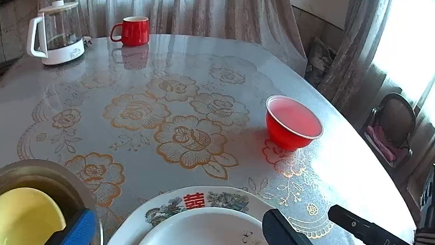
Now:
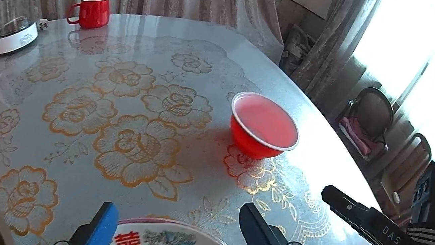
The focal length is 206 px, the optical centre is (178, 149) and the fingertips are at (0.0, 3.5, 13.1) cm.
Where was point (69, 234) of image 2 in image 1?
[136, 206]
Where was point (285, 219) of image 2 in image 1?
[316, 199]
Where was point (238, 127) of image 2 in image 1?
[272, 121]
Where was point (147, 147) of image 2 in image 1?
[200, 139]
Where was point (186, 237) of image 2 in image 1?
[241, 198]
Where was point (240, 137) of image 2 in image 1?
[275, 130]
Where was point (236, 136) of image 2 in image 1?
[272, 130]
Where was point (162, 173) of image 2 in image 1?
[214, 159]
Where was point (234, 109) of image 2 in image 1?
[268, 107]
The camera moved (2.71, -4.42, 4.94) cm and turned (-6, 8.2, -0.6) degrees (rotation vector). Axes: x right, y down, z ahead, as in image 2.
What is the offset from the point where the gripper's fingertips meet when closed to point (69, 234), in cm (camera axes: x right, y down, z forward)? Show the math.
In image 1: (136, 206)
Lens distortion: too large to triangulate
Depth by eye ~ 16.9 cm
Right of the camera ~ -10.8 cm
Down from the camera ~ 8.4 cm
From the fingertips = (right, down, depth) - fingertips = (-10.8, 8.4, 16.9) - (0.0, 3.5, 13.1) = (-10.8, 4.9, 3.8) cm
Is that point where the fingertips would close? no
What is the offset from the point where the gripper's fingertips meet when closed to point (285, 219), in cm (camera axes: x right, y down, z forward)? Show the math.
In image 1: (316, 199)
Lens distortion: significant, but it mostly cancels in the depth
Corrected for the turn = (316, 199) rotated by (6, -8.2, 0.6) degrees = (274, 175)
Disparity in y = 175 - 219 = -44 px
Pixels from centre = 175 - 149 = 26 px
Depth = (focal length * move down - pixels from centre * move ahead) / disparity = (206 * (-4.42) - 26 * 4.94) / (-44) = (-910.52 - 128.44) / (-44) = -1038.96 / (-44) = 23.6 cm
Right of the camera ~ 14.2 cm
Down from the camera ~ 9.3 cm
From the fingertips = (right, down, depth) - fingertips = (14.2, 9.3, 23.6) - (0.0, 3.5, 13.1) = (14.2, 5.8, 10.5) cm
Is that point where the fingertips would close? no
